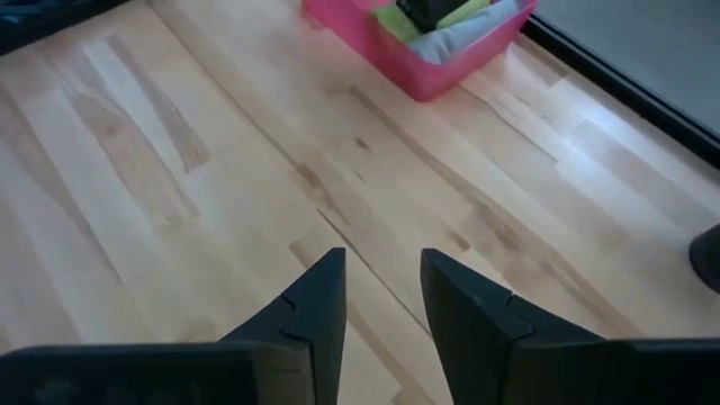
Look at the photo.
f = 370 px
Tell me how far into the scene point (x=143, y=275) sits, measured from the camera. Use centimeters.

33.2

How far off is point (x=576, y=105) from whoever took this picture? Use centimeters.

43.2

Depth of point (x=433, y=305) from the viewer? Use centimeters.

9.6

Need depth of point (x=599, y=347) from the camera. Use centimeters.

4.2

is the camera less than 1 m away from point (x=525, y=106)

yes

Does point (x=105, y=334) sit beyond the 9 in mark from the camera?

yes

